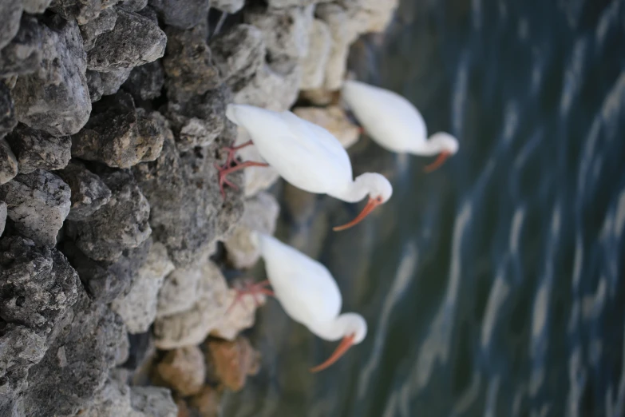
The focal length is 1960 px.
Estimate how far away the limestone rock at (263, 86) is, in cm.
488.0
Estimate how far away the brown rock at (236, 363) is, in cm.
513.4
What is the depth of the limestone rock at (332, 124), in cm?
525.7
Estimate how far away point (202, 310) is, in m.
4.960
